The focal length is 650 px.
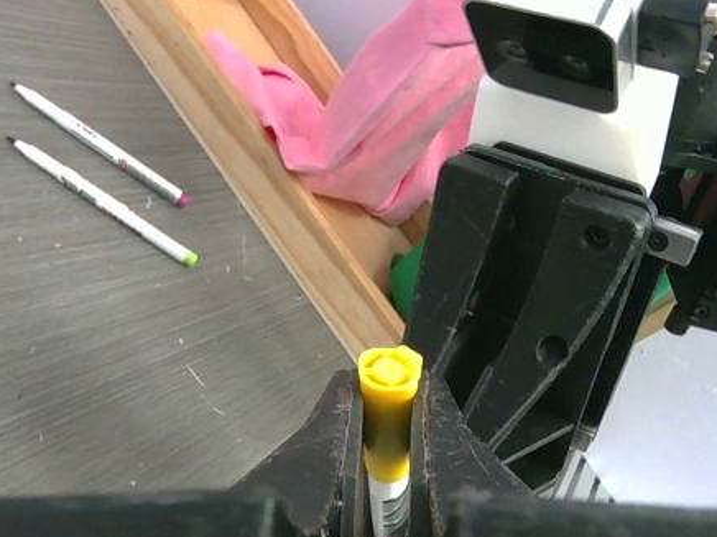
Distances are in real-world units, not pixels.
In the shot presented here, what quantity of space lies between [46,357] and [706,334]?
63.3 centimetres

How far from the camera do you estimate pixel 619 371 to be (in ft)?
0.692

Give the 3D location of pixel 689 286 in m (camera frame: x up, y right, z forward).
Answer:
(-0.007, 0.134, 0.254)

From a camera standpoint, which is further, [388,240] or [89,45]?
[388,240]

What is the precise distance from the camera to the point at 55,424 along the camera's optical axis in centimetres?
32.3

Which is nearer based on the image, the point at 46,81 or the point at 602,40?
the point at 602,40

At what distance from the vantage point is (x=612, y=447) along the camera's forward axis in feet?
2.439

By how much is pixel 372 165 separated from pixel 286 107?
0.120 meters

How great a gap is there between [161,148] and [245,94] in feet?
0.292

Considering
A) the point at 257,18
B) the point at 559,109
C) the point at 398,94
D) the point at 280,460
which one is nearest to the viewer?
the point at 280,460

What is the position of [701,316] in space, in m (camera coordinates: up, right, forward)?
(-0.019, 0.136, 0.247)

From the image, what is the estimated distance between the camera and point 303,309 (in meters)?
0.524

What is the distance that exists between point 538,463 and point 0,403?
0.827ft

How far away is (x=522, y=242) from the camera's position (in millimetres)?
194

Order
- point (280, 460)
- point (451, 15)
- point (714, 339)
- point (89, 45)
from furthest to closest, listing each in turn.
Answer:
point (714, 339), point (89, 45), point (451, 15), point (280, 460)

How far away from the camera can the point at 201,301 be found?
17.57 inches

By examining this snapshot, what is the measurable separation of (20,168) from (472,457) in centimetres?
39.2

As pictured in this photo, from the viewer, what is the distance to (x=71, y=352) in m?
0.354

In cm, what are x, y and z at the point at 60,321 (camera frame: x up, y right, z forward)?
(-2.9, -16.4, 36.0)

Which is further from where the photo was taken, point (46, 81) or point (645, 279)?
point (46, 81)

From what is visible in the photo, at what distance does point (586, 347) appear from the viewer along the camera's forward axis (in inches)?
7.53

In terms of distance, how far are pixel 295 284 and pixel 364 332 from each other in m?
0.070

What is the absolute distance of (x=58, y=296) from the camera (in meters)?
0.369
